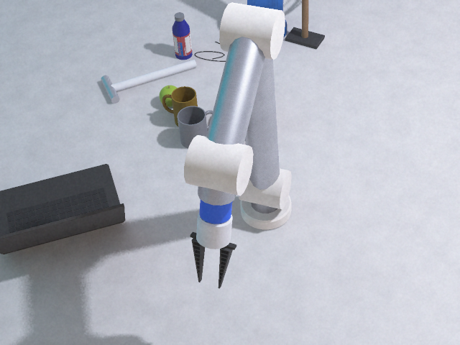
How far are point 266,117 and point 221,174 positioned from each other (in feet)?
1.03

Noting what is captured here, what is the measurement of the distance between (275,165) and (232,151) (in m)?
0.42

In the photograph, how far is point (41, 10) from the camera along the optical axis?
287.9 cm

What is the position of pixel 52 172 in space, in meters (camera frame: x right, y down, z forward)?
(-0.495, 0.001, 2.327)

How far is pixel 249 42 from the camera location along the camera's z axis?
167.3 centimetres

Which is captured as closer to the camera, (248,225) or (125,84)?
(248,225)

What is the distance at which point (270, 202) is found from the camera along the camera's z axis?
2.07 metres

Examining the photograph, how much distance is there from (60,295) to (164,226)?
32.0 centimetres

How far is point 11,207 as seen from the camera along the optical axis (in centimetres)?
222.8

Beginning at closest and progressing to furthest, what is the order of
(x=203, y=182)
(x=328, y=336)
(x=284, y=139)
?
(x=203, y=182), (x=328, y=336), (x=284, y=139)

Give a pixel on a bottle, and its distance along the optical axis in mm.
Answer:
[182,37], 2582 mm

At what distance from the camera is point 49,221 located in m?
2.18

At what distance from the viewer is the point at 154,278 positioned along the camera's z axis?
6.734ft

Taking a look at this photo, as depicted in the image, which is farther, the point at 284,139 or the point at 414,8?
the point at 414,8

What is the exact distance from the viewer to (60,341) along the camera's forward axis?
6.367ft

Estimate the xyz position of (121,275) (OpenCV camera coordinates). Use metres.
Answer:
(-0.268, 0.255, 2.064)

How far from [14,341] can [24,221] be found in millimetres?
361

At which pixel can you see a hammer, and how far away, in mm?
(143,79), 2557 mm

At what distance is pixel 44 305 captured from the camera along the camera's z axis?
79.29 inches
